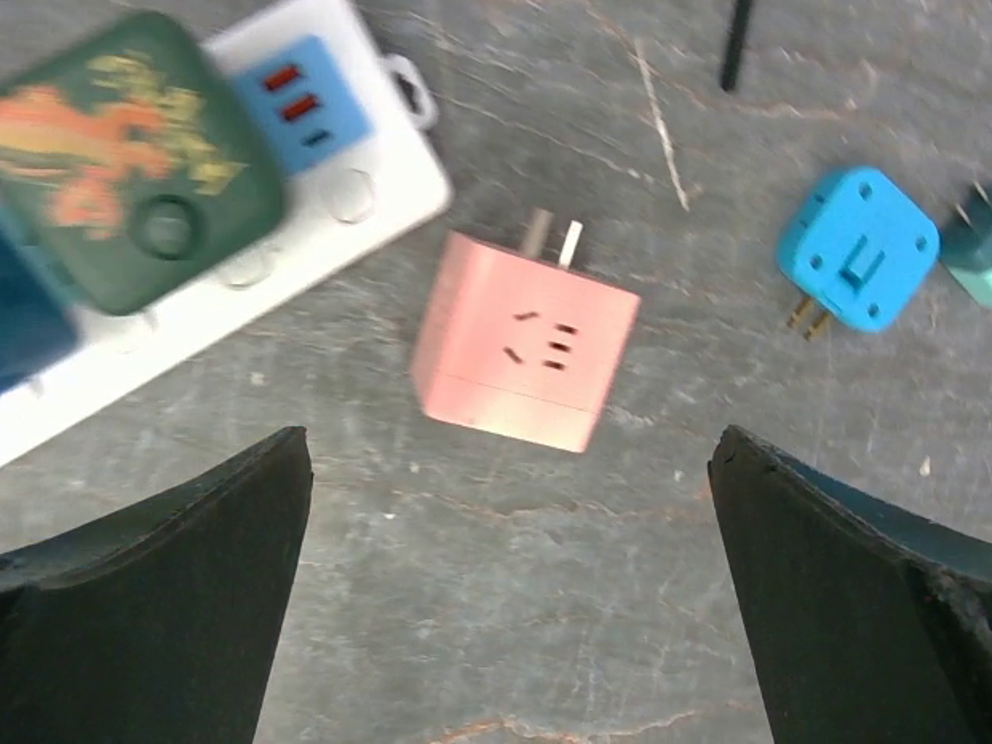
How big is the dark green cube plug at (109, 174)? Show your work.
Physical size ≈ 5.6 cm
Edge pixels: (28, 228), (234, 93)
Size in the image = √((234 − 28)² + (228 − 93)²) = 246 px
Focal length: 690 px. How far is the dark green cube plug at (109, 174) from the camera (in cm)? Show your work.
Depth = focal length × physical size / size in the image = 690 × 5.6 / 246 = 15.7 cm
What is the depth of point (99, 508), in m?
0.264
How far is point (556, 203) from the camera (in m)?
0.276
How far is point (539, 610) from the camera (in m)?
0.325
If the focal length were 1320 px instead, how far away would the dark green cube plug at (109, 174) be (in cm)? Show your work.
Depth = focal length × physical size / size in the image = 1320 × 5.6 / 246 = 30.0 cm
